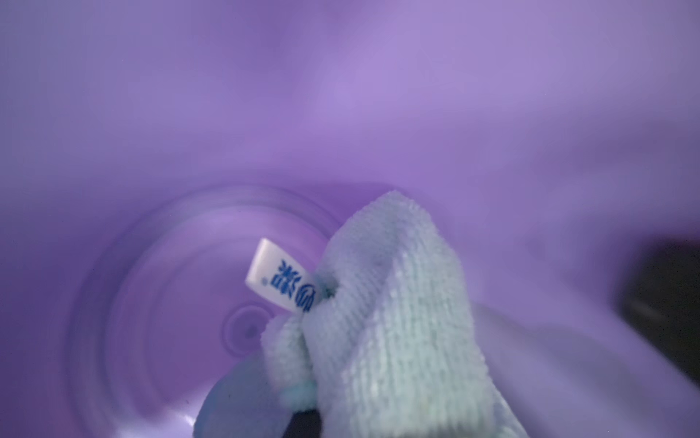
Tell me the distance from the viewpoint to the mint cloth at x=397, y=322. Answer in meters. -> approximately 0.061 meters
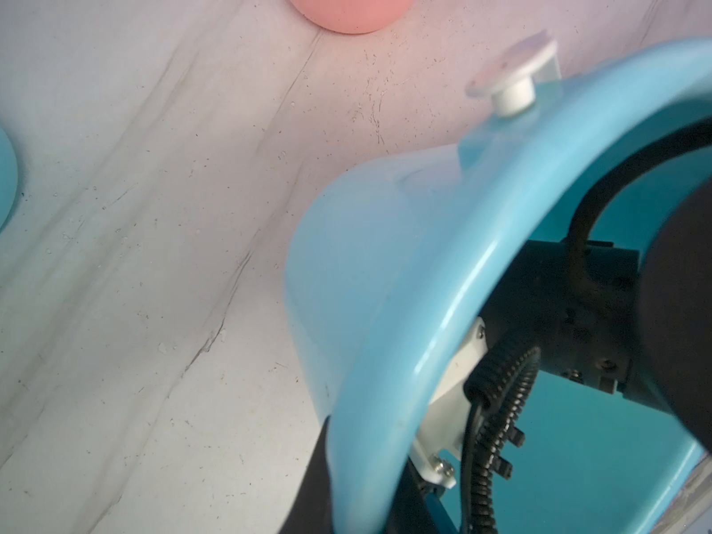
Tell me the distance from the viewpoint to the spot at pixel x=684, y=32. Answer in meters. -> approximately 0.352 meters
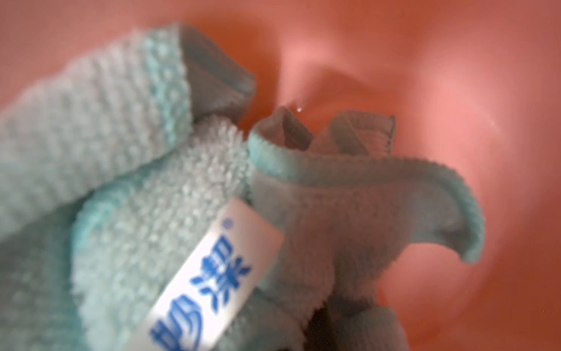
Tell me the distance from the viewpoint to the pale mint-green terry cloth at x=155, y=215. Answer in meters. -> approximately 0.062 meters
